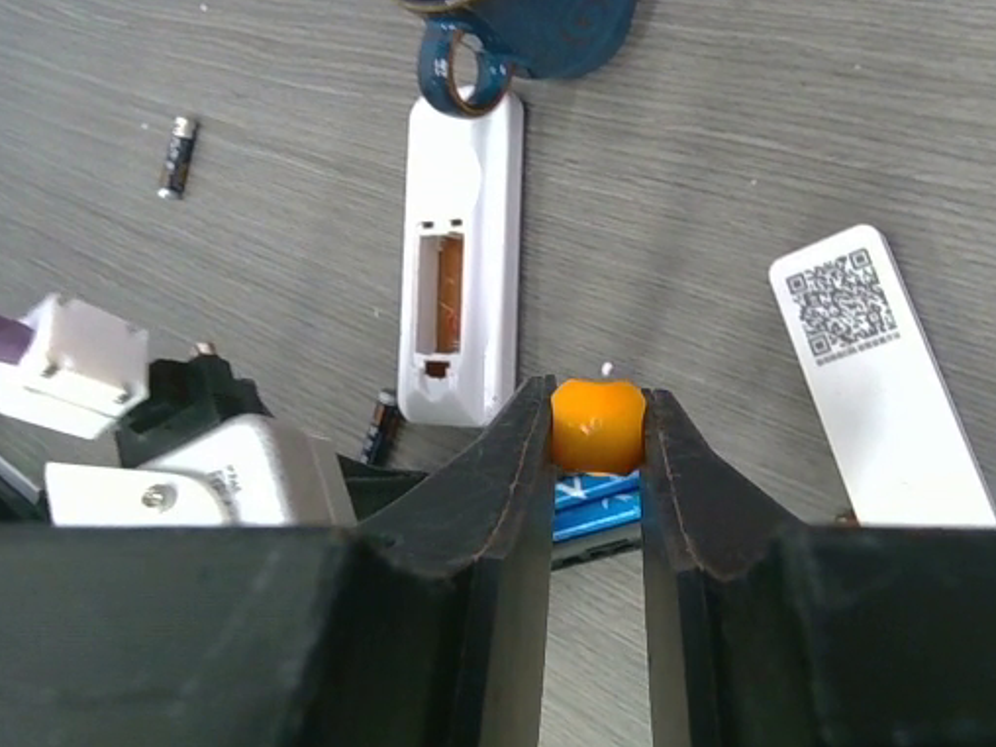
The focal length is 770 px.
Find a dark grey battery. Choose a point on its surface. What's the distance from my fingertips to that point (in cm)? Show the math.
Where the fingertips would meet: at (598, 399), depth ≈ 14.9 cm
Dark grey battery: at (175, 169), depth ≈ 39.3 cm
Ahead = object depth - fingertip depth = 39.3 - 14.9 = 24.4 cm
Right of the fingertips ≈ -22.3 cm
Down from the fingertips ≈ -8.9 cm
Straight-line distance = sqrt(ahead^2 + right^2 + down^2) = sqrt(24.4^2 + (-22.3)^2 + (-8.9)^2) = 34.2 cm
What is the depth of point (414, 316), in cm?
29.7
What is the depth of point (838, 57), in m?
0.251
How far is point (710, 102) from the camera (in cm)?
27.0
